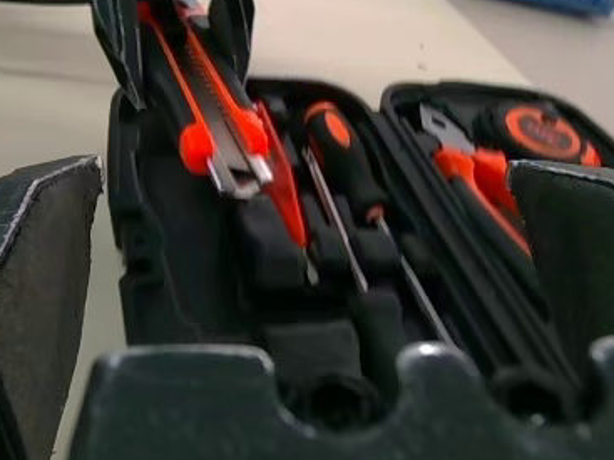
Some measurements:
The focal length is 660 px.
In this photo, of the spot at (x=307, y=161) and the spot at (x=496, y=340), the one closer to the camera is the spot at (x=496, y=340).
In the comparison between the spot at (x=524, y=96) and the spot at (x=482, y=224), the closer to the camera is the spot at (x=482, y=224).
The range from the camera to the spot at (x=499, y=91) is 16.1in.
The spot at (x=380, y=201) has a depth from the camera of 12.1in.
